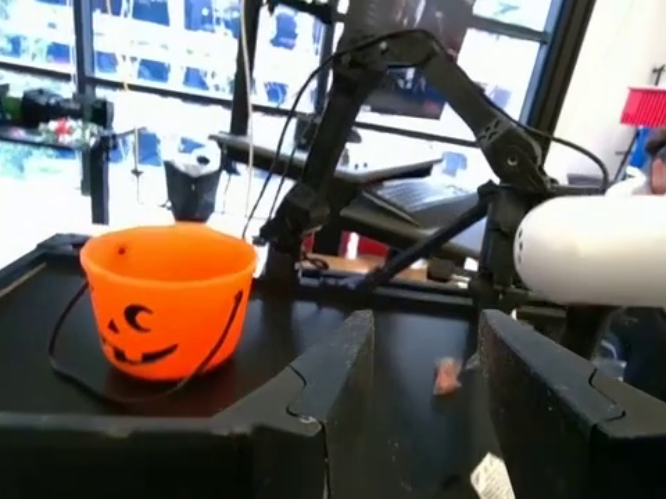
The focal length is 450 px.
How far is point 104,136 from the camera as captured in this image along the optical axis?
2003mm

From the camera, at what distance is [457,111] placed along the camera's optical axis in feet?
1.879

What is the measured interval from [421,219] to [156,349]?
2.172 feet

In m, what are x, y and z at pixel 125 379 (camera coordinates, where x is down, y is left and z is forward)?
(0.141, 0.223, 0.502)

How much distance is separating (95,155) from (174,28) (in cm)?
152.2

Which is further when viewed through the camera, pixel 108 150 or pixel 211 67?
pixel 211 67

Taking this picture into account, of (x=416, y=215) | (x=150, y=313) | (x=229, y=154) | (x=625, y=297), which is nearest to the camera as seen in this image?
(x=625, y=297)

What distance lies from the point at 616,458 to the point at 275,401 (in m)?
0.043

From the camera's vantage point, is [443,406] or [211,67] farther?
[211,67]

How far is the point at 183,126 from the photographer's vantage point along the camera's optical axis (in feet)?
11.167

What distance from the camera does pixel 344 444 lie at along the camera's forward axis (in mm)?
77

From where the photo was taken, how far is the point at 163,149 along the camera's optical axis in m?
3.451

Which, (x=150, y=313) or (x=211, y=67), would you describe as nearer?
(x=150, y=313)

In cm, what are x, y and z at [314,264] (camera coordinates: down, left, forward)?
(2.6, 3.1, 80.3)

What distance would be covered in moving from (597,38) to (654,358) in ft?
7.887

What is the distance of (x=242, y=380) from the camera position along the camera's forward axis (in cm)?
52.9

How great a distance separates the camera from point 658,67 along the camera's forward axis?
8.891 ft

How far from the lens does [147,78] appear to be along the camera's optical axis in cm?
328.1

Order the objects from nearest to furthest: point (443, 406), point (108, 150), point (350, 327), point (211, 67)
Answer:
point (350, 327), point (443, 406), point (108, 150), point (211, 67)

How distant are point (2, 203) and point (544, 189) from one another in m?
3.477

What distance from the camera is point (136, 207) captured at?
10.788 ft

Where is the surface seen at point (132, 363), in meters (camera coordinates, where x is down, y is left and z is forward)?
(0.118, 0.205, 0.477)

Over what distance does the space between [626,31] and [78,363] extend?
3.469m
